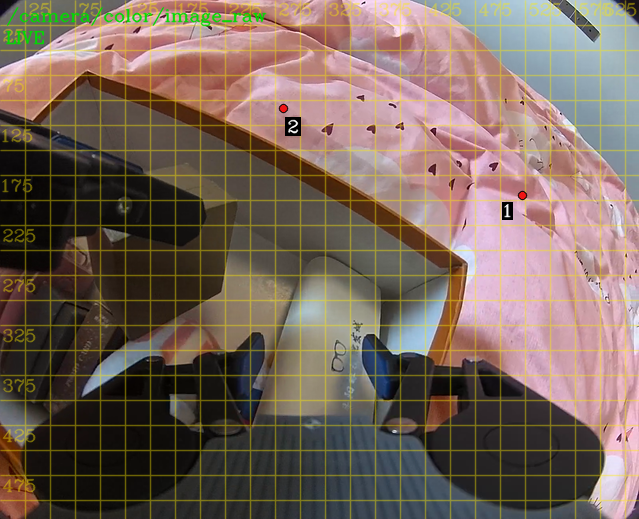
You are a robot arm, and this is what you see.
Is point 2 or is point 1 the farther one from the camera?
point 1

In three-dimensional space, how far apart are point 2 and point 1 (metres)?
0.316 m

